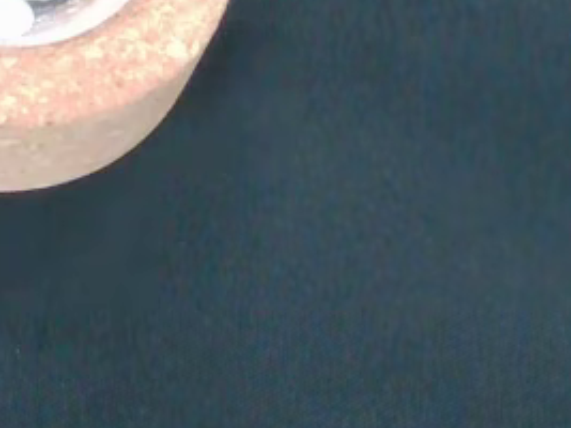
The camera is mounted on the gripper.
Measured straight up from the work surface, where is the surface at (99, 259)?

Roughly 0.0 inches.

